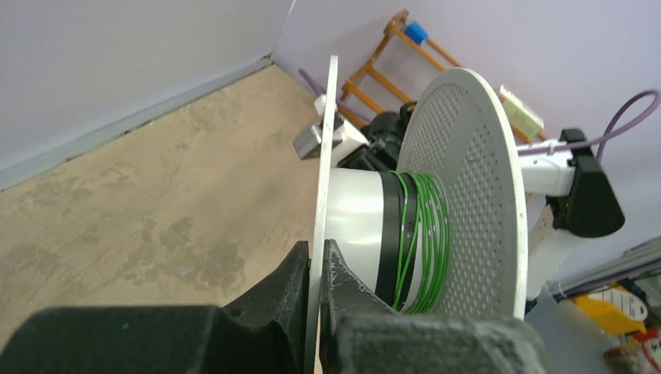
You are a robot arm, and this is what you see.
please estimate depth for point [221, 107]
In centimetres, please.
71.3
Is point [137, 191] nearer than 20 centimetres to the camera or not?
Nope
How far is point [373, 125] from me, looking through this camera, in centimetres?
44.7
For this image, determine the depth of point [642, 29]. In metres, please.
0.576
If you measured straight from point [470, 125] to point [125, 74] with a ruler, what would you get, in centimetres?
58.0
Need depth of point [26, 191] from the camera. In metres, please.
0.447
